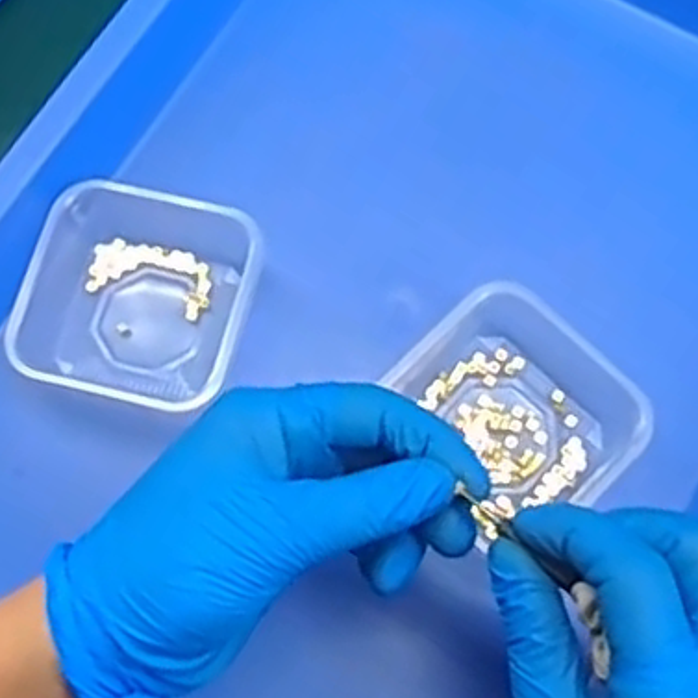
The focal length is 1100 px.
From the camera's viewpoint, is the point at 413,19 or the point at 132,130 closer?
the point at 132,130

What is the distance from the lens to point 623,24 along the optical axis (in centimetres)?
48.6

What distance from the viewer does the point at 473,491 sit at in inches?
12.30

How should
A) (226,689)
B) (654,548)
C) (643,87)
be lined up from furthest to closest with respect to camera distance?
(643,87), (226,689), (654,548)

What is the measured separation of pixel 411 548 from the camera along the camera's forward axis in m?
0.32

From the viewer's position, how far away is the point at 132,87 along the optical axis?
439 millimetres

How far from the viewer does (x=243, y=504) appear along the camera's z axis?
0.29m

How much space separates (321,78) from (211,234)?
97 millimetres

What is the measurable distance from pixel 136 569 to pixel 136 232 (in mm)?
177

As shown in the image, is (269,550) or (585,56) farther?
(585,56)

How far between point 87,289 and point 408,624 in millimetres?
175

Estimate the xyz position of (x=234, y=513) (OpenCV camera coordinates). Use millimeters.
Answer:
(-31, 44, 292)

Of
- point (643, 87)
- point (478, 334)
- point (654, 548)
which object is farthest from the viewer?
point (643, 87)

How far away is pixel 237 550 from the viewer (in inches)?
11.42

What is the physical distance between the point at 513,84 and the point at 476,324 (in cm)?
13.6

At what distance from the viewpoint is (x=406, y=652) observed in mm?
382

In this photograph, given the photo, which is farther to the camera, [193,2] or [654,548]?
[193,2]

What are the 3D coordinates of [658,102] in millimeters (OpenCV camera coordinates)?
(134, -106, 485)

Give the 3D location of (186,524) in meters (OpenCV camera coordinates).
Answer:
(-0.044, 0.047, 0.293)

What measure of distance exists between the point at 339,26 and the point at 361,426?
0.24 m

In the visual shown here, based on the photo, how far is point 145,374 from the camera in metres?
0.41

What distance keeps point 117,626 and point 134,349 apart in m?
0.15

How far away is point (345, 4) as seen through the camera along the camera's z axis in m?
0.49
